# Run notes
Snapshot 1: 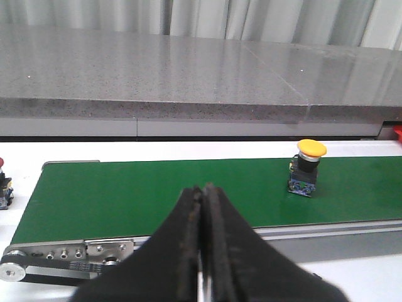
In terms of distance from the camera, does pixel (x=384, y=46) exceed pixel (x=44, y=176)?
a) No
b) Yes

b)

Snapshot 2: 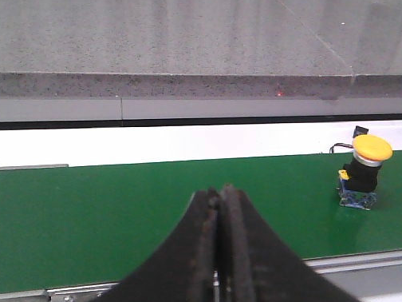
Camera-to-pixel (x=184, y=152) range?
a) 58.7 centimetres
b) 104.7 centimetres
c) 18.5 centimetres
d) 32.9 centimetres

a)

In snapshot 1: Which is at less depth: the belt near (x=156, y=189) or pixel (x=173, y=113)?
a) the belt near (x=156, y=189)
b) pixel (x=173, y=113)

a)

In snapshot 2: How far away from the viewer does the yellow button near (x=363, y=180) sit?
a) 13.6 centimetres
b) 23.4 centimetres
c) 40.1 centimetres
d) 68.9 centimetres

c)

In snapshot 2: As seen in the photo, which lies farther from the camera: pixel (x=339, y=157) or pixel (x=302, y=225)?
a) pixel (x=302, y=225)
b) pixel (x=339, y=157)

b)

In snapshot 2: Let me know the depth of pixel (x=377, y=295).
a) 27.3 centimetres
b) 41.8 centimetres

b)

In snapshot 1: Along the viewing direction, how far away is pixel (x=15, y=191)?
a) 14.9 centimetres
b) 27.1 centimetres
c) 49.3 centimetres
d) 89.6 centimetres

c)

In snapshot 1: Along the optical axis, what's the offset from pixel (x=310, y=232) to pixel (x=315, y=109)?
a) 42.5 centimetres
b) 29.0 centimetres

b)

